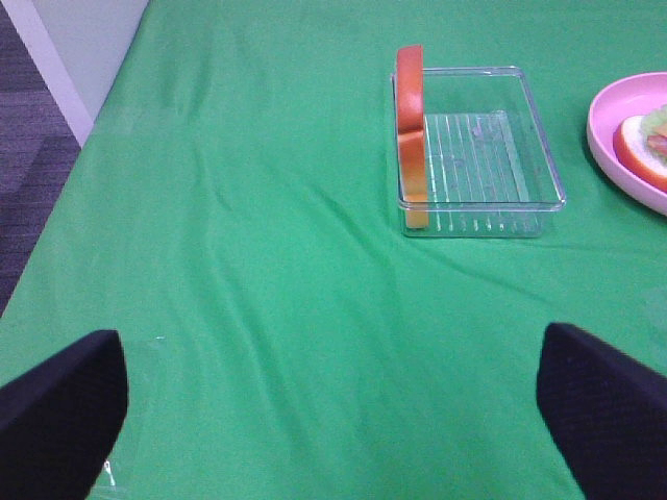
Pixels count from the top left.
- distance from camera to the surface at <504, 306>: 40.8cm
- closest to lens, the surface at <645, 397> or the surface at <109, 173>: the surface at <645, 397>
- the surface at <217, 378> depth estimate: 38.0cm
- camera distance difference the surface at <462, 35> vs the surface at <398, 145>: 26.4cm
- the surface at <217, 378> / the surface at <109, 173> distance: 26.1cm
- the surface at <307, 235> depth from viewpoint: 46.2cm
